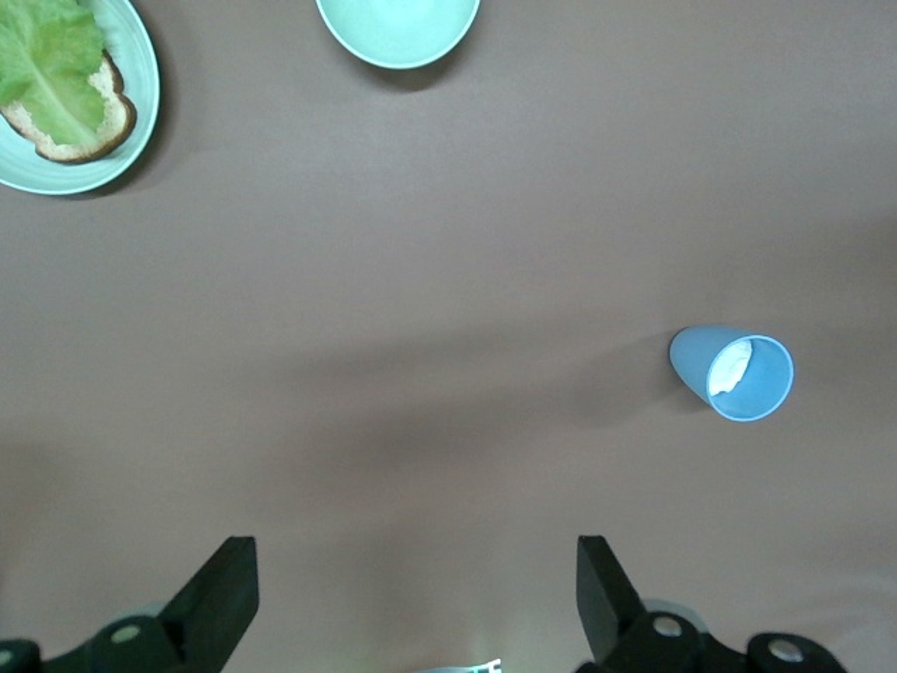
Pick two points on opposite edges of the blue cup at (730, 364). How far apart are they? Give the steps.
Physical span ≈ 8.1 cm
Opposite edges: (718, 412), (740, 329)
Span in the image = √((740 - 718)² + (412 - 329)²) = 86 px
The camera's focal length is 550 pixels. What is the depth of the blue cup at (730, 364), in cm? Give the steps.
Distance = focal length · physical span / span in the image = 550 · 8.1 / 86 = 51.8 cm
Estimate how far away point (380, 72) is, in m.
0.488
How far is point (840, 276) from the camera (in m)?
0.558
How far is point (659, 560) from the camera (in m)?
0.623
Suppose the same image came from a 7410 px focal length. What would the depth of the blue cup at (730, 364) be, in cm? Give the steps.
Distance = focal length · physical span / span in the image = 7410 · 8.1 / 86 = 697.9 cm
